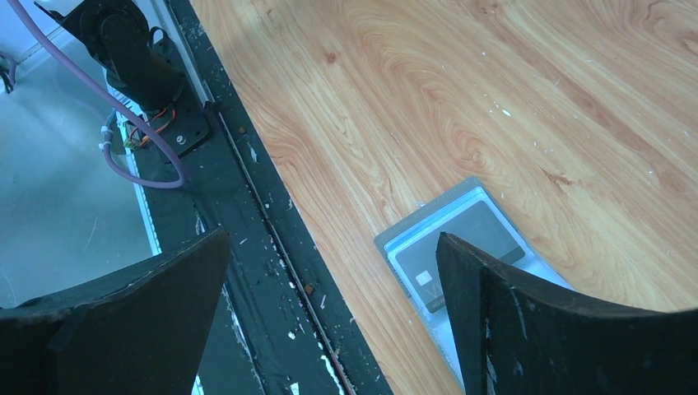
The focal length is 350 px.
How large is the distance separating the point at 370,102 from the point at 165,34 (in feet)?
1.05

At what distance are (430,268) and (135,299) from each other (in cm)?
23.2

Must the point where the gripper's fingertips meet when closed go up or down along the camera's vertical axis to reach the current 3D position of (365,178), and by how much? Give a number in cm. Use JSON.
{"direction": "up", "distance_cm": 3.4}

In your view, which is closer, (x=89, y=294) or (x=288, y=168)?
(x=89, y=294)

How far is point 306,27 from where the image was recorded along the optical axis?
1.402 feet

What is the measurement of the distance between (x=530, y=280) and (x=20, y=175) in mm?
659

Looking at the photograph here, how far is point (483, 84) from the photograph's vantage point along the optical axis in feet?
1.09

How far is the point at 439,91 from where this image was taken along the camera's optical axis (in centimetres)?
34.4

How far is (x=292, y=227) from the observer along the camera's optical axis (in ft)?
1.14

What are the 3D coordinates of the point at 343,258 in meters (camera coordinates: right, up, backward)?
(-0.002, -0.057, -0.318)

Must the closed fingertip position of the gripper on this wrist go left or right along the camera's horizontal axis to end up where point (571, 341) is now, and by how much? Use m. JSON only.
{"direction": "right", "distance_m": 0.044}

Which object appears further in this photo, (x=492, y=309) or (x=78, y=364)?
(x=492, y=309)

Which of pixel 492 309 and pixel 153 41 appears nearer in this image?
pixel 492 309

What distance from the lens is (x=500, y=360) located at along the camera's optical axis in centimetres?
8.8

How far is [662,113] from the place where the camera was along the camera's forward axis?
0.28m

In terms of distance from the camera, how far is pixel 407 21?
1.261 feet

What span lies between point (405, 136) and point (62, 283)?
42.6 centimetres

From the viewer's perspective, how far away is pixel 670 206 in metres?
0.26

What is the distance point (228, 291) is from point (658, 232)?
14.02 inches

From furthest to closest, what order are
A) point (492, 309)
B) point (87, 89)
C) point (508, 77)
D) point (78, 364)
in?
point (87, 89), point (508, 77), point (492, 309), point (78, 364)

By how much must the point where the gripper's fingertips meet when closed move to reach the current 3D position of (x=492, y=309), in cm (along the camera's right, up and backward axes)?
(4.4, -1.2, 5.8)

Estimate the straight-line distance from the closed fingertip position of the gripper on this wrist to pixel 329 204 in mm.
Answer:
191

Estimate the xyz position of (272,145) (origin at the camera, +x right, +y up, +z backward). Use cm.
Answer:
(-7.9, 5.5, -38.4)

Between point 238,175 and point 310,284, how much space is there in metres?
0.15

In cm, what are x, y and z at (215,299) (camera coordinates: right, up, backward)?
(-5.0, -4.0, -13.4)

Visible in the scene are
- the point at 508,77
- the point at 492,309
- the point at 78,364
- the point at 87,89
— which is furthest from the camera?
the point at 87,89

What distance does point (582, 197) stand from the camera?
10.83 inches
